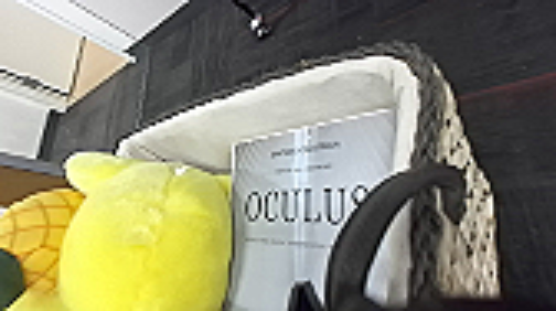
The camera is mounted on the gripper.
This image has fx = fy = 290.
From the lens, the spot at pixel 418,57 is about 16.8 cm away.
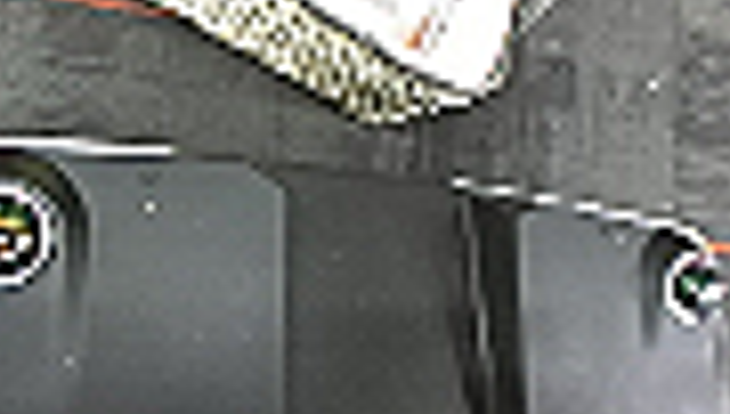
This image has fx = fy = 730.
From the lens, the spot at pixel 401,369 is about 52.1 cm away.
